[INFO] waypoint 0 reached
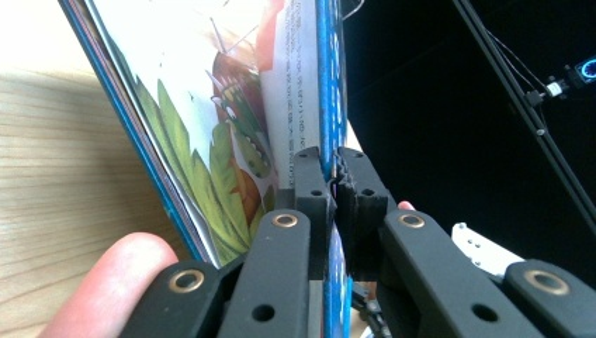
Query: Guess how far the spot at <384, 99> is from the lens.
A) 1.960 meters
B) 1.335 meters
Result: B
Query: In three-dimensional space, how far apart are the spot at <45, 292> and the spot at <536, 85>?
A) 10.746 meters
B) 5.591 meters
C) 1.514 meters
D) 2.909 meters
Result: C
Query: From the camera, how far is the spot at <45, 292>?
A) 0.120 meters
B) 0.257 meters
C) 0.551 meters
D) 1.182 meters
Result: A
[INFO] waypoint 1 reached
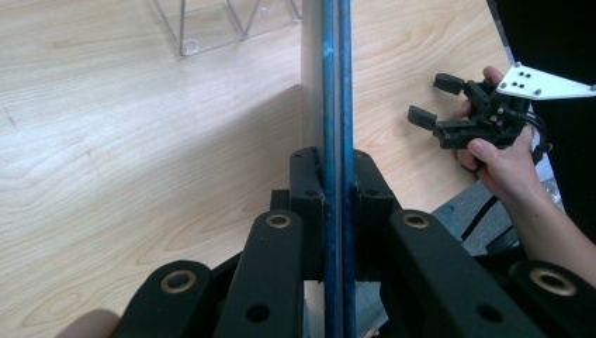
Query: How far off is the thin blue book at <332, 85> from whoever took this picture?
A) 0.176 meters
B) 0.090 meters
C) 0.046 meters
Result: B
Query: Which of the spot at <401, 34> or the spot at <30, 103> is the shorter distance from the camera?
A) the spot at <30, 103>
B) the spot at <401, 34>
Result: A
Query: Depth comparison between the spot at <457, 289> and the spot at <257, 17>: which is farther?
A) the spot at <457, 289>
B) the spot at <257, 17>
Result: B
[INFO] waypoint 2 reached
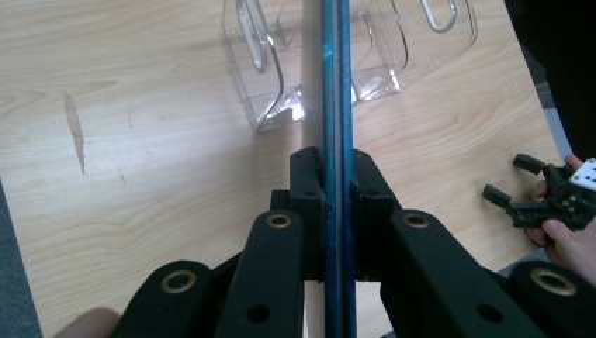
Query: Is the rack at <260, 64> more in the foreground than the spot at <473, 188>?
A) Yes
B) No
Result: A
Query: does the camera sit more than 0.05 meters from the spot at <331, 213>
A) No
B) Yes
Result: B
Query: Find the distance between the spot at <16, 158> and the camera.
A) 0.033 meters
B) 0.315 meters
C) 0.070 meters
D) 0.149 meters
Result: B
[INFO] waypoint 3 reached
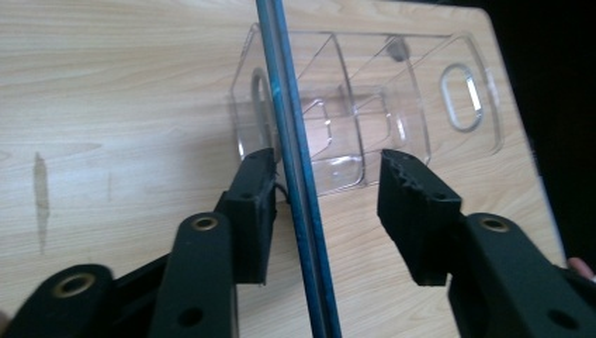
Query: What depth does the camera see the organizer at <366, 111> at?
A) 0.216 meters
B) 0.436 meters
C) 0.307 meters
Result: B
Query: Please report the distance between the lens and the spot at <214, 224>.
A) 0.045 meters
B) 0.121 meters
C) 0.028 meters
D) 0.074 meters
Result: D
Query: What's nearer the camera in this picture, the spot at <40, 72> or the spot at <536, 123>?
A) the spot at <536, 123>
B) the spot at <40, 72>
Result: B
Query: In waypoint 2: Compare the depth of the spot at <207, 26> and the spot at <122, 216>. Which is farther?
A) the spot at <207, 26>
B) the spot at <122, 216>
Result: A
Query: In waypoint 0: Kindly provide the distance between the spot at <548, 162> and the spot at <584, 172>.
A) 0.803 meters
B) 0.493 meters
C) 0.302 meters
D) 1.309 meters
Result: C
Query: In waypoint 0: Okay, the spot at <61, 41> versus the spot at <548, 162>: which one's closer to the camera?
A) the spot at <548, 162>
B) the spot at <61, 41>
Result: B
